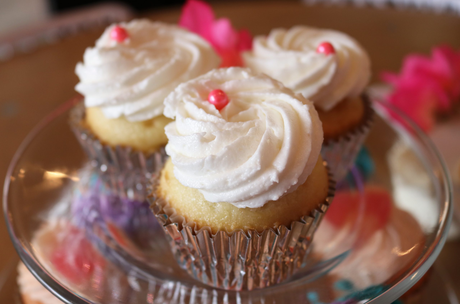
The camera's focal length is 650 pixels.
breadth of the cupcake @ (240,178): 65 millimetres
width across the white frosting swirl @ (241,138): 55 millimetres
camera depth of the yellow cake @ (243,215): 238 millimetres
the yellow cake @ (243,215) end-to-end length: 62 millimetres
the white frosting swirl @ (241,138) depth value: 230 millimetres
